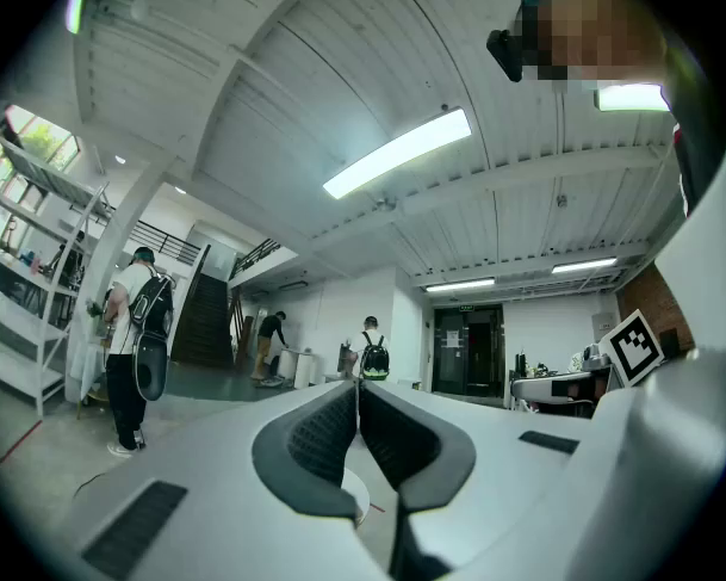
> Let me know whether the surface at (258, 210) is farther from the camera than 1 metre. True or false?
true
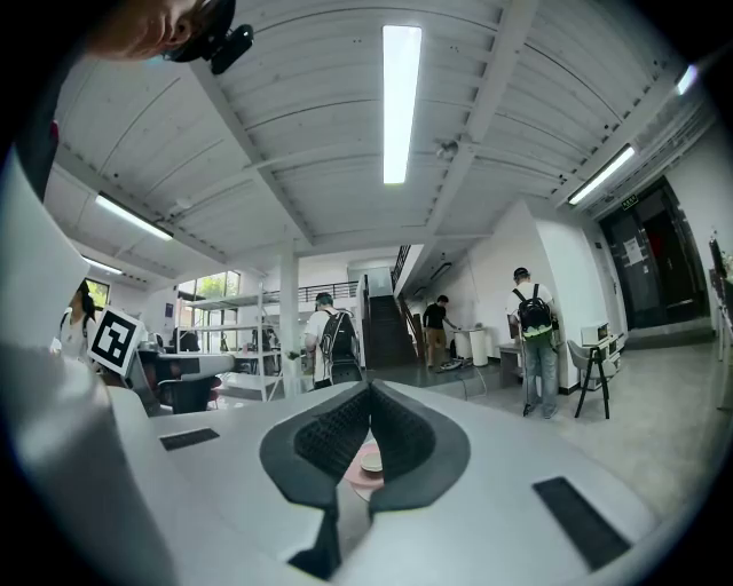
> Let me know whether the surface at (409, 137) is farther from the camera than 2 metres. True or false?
false
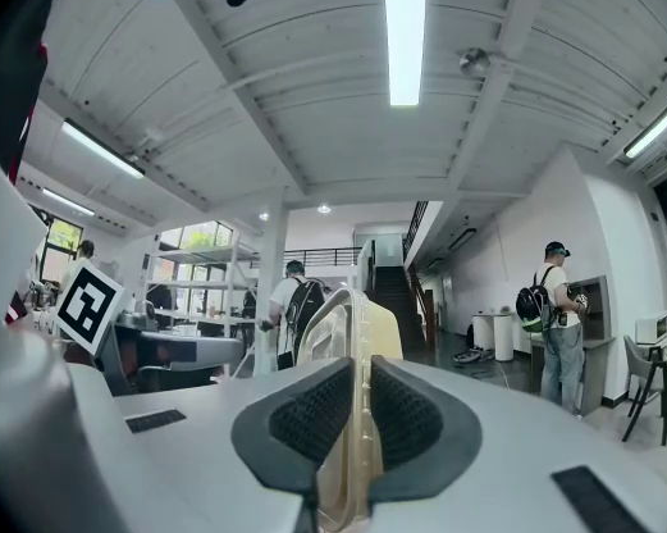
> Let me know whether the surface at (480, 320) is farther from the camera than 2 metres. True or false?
true
